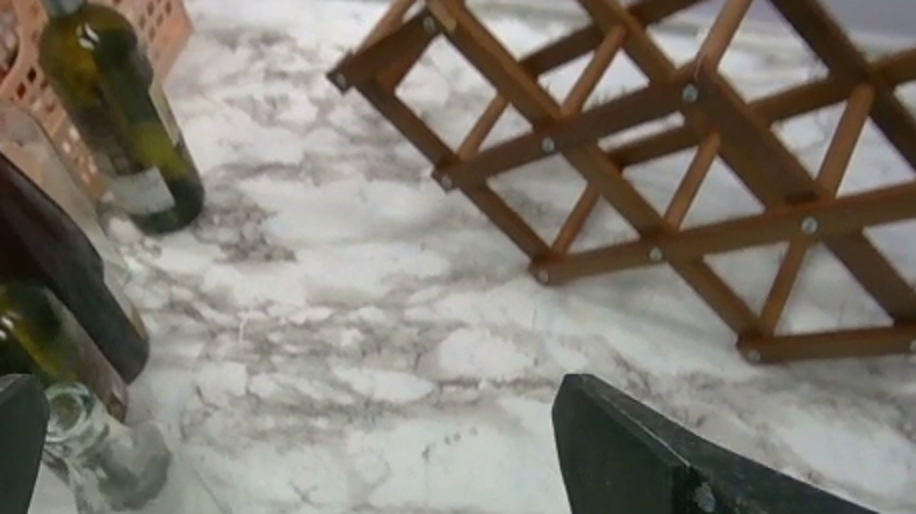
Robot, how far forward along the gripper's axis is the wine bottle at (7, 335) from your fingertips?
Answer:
19.7 cm
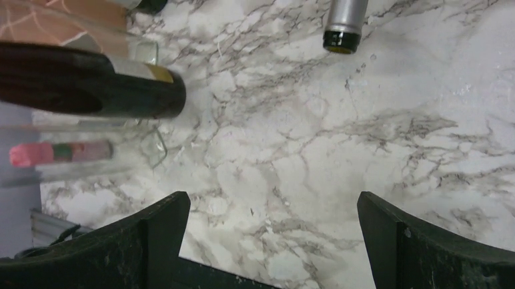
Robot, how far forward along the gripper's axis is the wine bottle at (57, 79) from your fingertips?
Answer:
15.8 cm
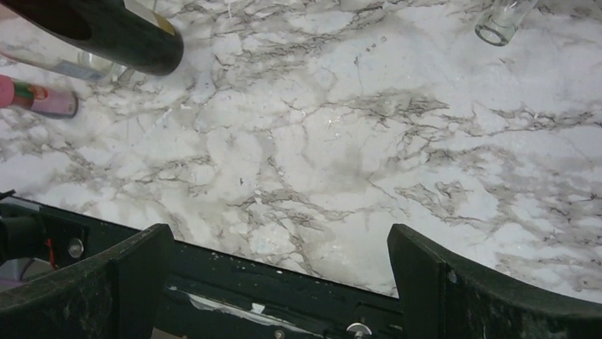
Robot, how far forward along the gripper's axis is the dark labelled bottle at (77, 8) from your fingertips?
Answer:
27.8 cm
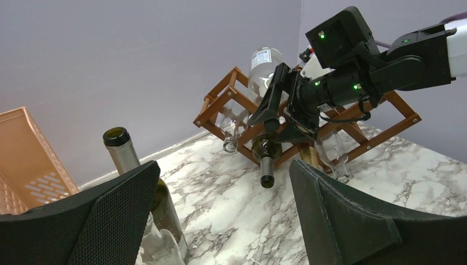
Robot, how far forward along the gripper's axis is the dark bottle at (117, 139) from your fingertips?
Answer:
8.8 cm
